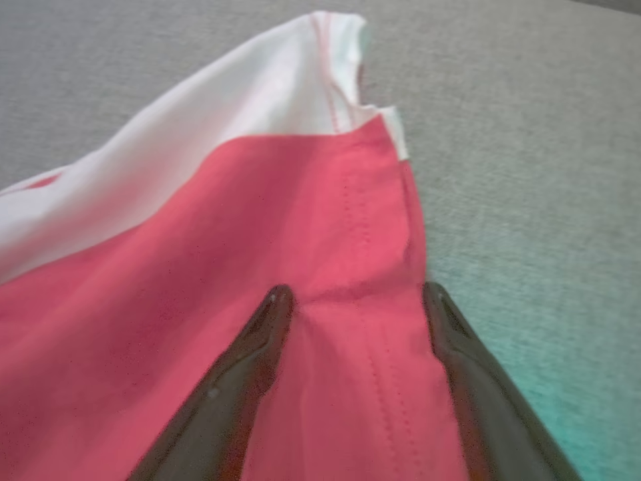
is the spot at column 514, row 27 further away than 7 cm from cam yes
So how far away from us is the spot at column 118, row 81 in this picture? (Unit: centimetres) Roughly 13.5 cm.
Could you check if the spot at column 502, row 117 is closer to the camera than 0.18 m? yes
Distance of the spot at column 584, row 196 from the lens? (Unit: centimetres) About 9.1 cm.
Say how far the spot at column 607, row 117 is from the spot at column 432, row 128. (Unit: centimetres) Roughly 5.6 cm in a straight line.
